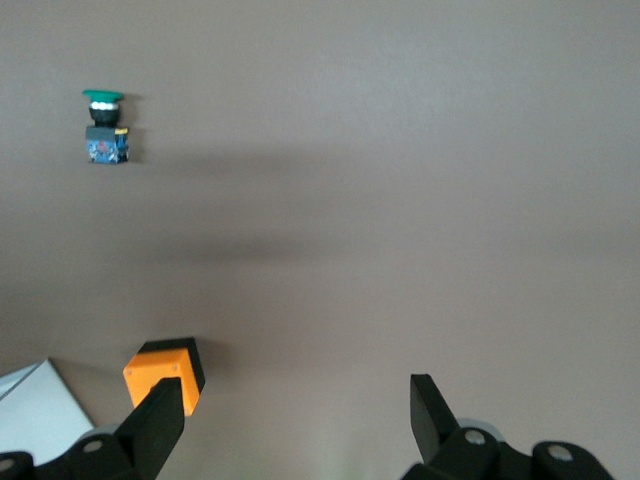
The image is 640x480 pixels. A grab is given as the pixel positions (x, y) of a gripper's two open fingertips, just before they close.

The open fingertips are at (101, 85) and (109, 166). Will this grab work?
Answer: Yes

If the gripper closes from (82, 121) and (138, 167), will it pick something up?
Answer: Yes

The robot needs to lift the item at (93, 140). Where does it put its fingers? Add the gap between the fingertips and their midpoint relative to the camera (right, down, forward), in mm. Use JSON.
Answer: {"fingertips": [[106, 86], [115, 166]], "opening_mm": 90, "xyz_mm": [-245, -132, 446]}

